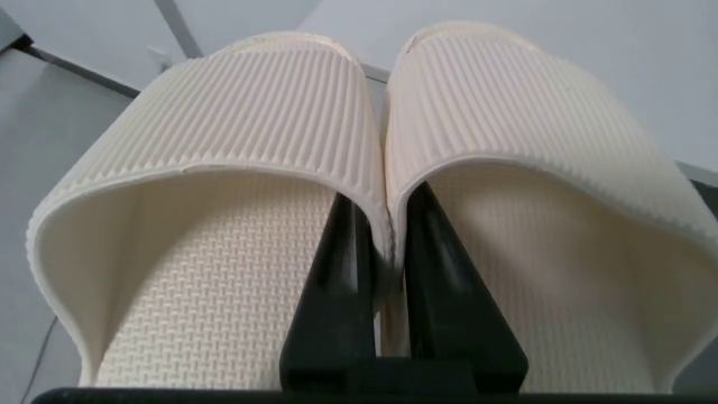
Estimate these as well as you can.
Let me know the depth of the spot at column 611, row 79.

0.340 metres, roughly.

What depth does the camera see the spot at column 405, row 28 at?

0.385 metres.

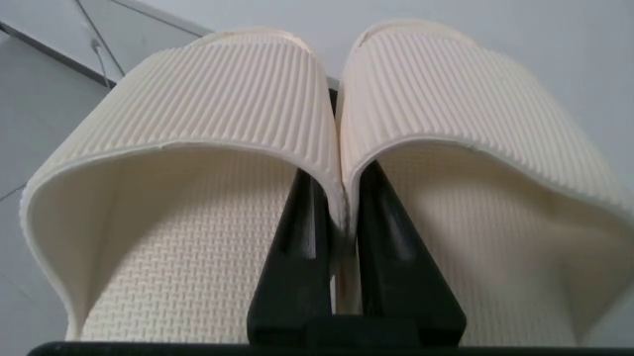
Let me know the depth of the spot at column 54, row 319.

0.874 metres, roughly.

What depth does the camera see the spot at column 340, row 31 at?

0.421 metres.

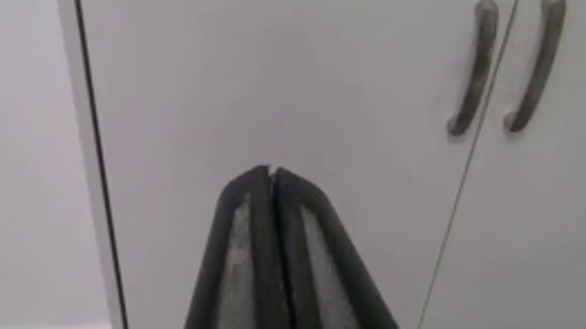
Let me know the depth of the spot at column 461, row 305.

0.586 metres, roughly.

What depth does the camera see the spot at column 575, row 224 at?

0.541 metres.

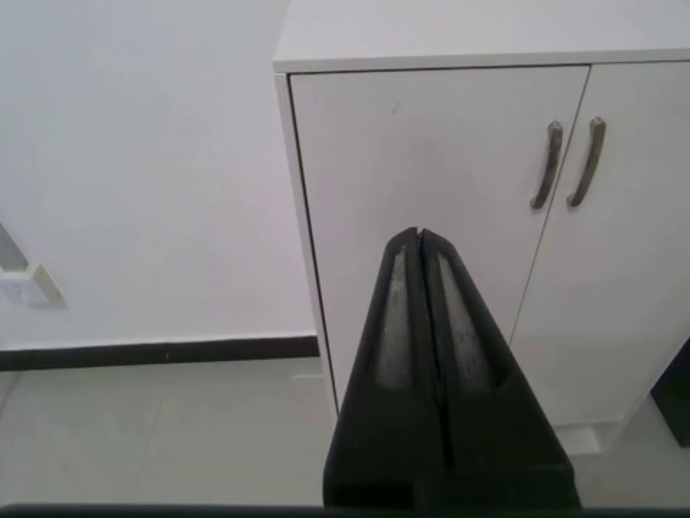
Let me know the depth of the spot at column 680, row 412.

0.808 metres, roughly.

What depth does the camera see the spot at column 327, row 216 at?

0.437 metres.

